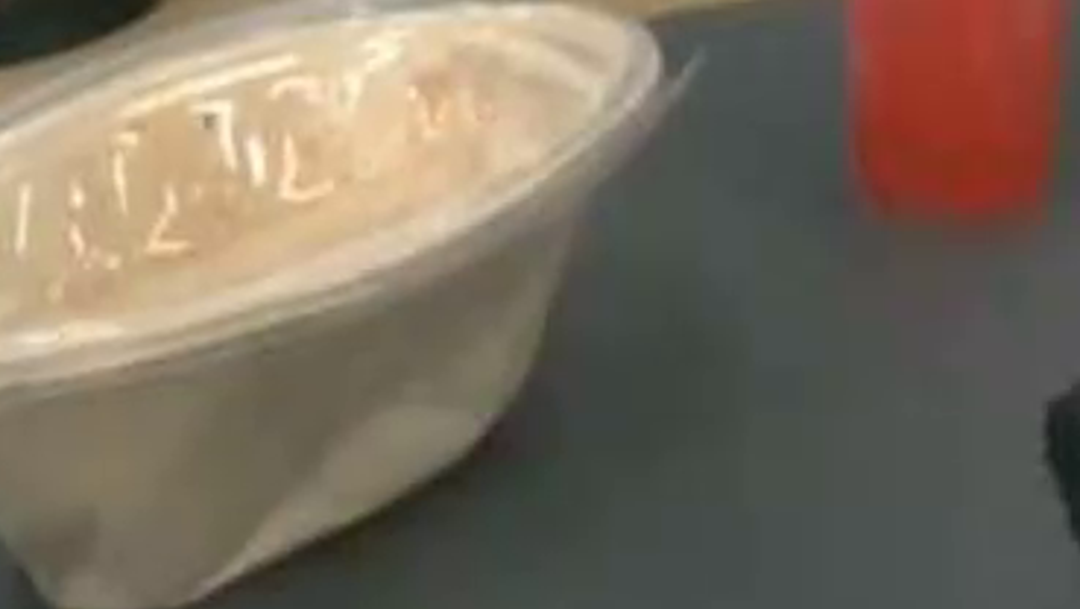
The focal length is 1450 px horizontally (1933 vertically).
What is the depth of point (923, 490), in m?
0.312
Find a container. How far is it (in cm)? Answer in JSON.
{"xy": [232, 191], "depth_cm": 38.9}
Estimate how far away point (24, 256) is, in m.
0.353
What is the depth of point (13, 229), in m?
0.354
